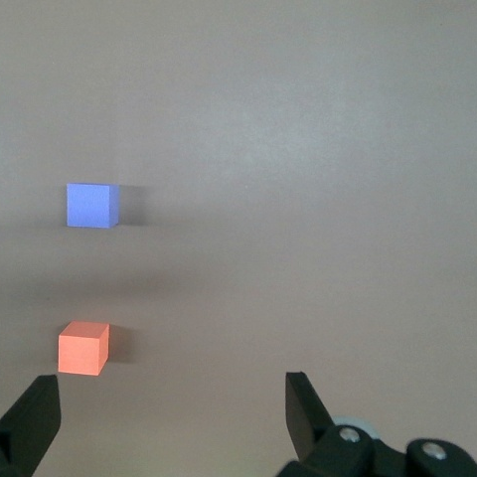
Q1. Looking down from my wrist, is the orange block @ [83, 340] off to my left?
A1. yes

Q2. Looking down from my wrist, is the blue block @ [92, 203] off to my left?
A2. yes

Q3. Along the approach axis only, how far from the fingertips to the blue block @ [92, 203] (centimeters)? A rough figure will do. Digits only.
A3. 38

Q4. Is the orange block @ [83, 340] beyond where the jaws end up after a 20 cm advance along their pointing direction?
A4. yes

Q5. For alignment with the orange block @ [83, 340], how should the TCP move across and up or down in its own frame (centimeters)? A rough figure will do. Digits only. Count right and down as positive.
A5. -16, 14

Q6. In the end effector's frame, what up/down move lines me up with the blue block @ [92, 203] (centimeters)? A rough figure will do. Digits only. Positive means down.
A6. -7

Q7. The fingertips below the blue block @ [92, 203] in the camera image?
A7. yes

